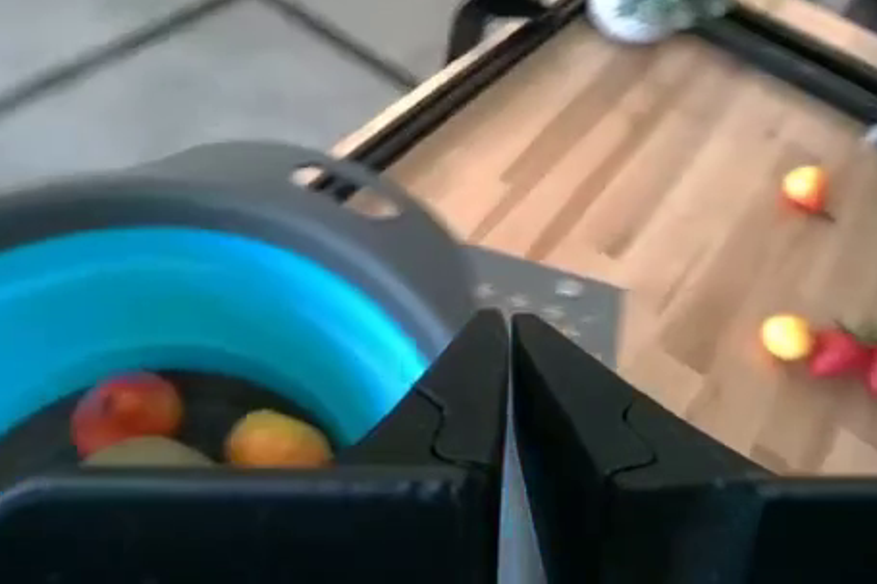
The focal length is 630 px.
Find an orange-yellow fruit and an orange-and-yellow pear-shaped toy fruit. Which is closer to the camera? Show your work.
Orange-yellow fruit: at (274, 440), depth: about 19.1 cm
Orange-and-yellow pear-shaped toy fruit: at (804, 185), depth: about 52.1 cm
Compare the depths: 19.1 < 52.1
Closer to the camera: orange-yellow fruit
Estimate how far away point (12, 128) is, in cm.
154.0
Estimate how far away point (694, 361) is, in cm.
42.5
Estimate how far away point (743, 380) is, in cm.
42.1
